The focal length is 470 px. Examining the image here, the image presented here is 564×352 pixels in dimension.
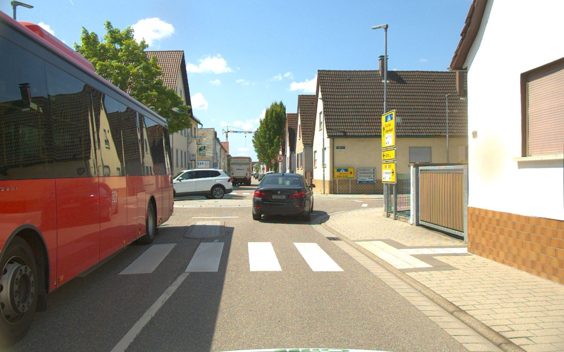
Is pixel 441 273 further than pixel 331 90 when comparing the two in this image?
No

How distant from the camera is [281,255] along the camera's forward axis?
28.7 feet

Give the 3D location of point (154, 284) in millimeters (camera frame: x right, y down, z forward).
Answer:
(-1821, 1475, 6553)

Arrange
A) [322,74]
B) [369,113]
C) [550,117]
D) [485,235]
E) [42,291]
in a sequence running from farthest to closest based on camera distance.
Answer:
[322,74]
[369,113]
[485,235]
[550,117]
[42,291]

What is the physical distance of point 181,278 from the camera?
274 inches

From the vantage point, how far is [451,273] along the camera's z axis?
7.08 metres

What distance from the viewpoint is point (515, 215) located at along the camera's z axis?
7398mm

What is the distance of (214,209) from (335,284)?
13.2 metres

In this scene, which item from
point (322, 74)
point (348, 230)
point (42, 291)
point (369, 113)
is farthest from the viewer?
point (322, 74)

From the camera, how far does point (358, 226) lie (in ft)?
43.9

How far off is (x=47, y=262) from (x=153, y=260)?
3560 millimetres

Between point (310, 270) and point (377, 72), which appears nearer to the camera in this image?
point (310, 270)

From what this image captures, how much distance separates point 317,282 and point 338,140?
2634 centimetres

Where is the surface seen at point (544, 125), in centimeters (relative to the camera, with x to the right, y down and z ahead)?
(369, -65, 678)

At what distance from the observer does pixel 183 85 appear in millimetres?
52749

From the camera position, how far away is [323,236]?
11505mm

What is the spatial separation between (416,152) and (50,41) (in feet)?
99.0

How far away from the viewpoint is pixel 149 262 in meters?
8.29

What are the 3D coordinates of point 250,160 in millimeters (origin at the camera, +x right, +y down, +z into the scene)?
(-4543, -1552, 59944)

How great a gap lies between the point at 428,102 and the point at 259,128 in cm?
2904

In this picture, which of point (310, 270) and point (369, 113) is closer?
point (310, 270)

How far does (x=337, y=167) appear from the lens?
107 feet

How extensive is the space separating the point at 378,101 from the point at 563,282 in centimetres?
2950
